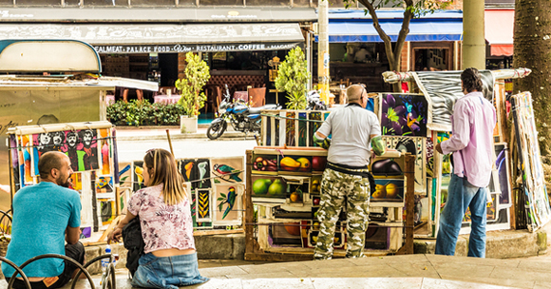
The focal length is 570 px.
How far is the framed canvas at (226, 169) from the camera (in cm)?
618.4
